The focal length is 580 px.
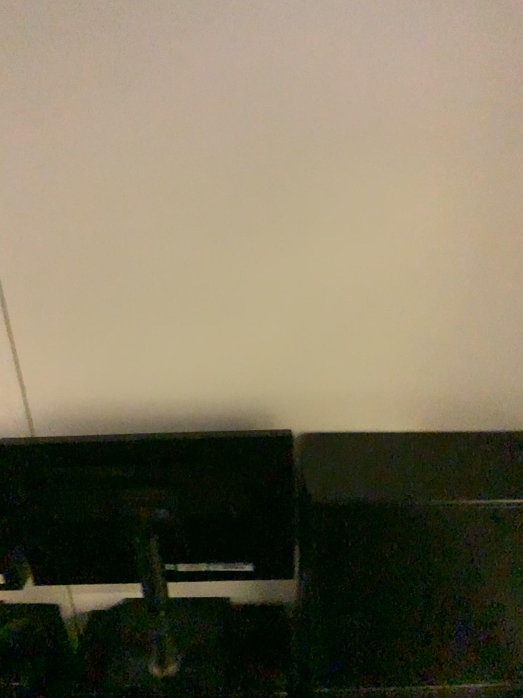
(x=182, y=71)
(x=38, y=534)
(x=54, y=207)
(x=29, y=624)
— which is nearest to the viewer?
(x=182, y=71)

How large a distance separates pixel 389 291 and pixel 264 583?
0.70m

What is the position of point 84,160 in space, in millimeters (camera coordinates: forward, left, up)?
(965, 293, 300)

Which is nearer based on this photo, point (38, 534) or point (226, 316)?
point (226, 316)

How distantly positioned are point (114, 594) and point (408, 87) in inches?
49.3

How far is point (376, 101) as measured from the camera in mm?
915

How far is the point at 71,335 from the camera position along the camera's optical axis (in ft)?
3.60

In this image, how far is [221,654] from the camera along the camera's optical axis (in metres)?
1.21

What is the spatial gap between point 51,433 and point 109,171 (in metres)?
0.55

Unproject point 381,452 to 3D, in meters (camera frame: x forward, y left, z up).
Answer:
(1.15, -0.24, -0.22)

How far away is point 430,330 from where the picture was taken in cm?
107

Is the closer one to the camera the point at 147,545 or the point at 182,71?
the point at 182,71

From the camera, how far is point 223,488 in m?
1.09

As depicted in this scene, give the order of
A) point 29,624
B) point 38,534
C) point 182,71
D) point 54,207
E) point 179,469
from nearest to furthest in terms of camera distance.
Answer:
point 182,71, point 54,207, point 179,469, point 38,534, point 29,624

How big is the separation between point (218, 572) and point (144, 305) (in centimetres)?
58

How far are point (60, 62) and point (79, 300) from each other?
0.39 m

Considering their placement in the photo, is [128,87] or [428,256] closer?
[128,87]

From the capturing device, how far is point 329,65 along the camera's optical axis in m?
0.90

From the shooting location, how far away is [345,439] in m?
1.16

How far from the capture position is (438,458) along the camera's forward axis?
114 cm

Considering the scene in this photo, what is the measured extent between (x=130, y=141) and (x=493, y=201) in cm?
61

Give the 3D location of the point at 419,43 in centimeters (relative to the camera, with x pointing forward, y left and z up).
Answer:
(88, -24, 45)

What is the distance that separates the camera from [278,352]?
1101 millimetres
